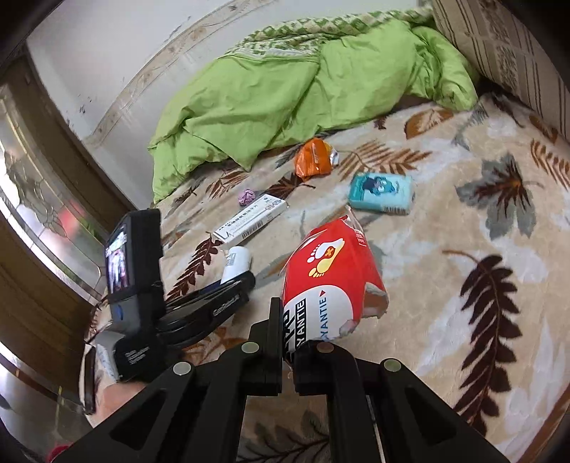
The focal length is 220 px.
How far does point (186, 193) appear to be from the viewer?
0.59m

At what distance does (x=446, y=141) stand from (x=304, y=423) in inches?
16.13

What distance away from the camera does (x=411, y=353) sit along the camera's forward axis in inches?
4.93

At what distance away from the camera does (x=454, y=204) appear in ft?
0.60

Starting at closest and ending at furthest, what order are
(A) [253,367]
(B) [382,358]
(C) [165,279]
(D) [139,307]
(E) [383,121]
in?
(A) [253,367], (D) [139,307], (B) [382,358], (C) [165,279], (E) [383,121]

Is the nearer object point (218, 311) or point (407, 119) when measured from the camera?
point (218, 311)

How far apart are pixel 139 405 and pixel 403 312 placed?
178 mm

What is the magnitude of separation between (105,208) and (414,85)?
1.35 metres

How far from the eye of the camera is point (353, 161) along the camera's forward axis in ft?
1.09

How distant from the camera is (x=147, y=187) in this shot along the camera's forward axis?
3.368 ft

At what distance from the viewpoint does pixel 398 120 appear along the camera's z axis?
366mm

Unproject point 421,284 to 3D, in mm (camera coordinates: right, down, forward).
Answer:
(119, 33, 157)

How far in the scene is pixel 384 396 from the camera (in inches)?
2.02

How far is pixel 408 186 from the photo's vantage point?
21.3cm

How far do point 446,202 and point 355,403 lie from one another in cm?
23.7

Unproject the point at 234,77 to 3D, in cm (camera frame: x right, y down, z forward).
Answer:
(-12.1, -43.9, 43.5)

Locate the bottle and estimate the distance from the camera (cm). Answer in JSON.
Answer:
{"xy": [235, 263], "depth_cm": 25.0}

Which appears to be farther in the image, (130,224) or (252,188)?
(252,188)
